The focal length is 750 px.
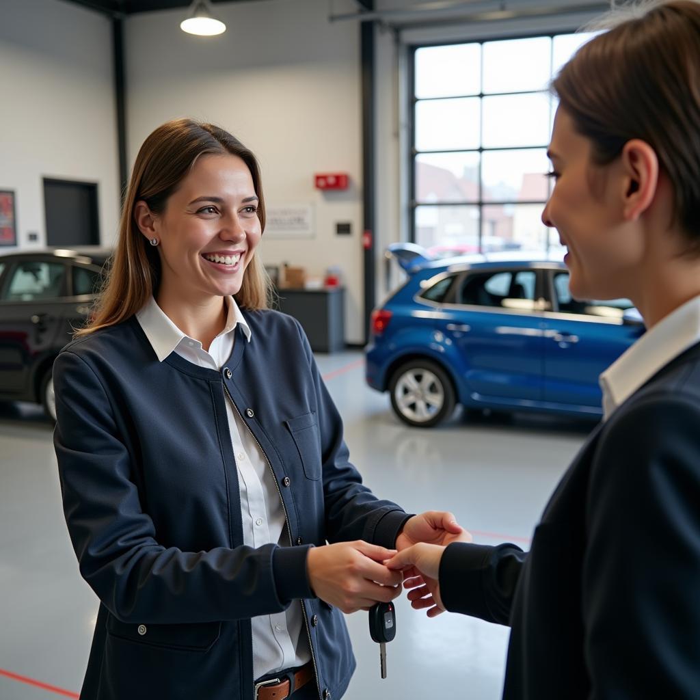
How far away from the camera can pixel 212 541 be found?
1349mm

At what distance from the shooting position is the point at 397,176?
32.8 feet

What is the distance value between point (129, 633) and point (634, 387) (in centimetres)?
99

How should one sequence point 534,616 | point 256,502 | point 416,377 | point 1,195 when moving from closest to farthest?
point 534,616
point 256,502
point 416,377
point 1,195

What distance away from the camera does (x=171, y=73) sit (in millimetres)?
11172

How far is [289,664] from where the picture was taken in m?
1.42

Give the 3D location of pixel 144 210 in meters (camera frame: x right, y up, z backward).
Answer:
(-0.42, 0.28, -1.53)

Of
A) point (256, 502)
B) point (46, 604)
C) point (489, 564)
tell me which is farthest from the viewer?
point (46, 604)

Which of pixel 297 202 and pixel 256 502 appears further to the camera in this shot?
pixel 297 202

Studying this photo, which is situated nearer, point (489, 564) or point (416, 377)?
point (489, 564)

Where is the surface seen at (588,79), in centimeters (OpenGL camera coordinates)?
(25, 29, -79)

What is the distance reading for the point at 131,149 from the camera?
38.2 feet

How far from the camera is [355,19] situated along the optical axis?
31.6ft

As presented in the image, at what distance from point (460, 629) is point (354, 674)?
0.50 meters

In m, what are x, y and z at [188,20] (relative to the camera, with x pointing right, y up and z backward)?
(-1.55, 3.15, -7.16)

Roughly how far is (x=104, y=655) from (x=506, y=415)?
5.23 metres

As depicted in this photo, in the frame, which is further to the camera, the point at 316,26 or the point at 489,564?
the point at 316,26

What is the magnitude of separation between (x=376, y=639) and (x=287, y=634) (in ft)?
0.58

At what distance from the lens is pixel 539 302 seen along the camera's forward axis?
5438 mm

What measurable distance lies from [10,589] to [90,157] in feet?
29.6

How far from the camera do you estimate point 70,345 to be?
1.39 meters

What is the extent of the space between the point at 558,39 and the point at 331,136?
10.3ft

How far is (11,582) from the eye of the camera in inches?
132
